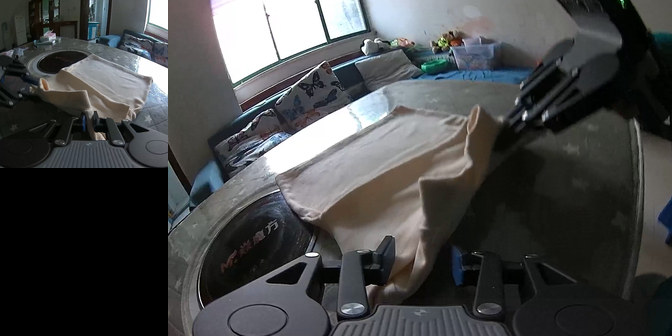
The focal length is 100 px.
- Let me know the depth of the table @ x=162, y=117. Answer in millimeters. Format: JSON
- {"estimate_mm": 185}
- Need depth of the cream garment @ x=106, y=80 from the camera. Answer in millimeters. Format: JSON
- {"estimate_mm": 294}
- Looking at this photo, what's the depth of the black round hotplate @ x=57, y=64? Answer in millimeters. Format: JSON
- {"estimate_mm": 400}
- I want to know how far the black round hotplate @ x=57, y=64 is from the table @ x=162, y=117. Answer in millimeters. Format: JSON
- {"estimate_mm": 417}
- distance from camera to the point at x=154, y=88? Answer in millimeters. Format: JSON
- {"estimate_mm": 278}
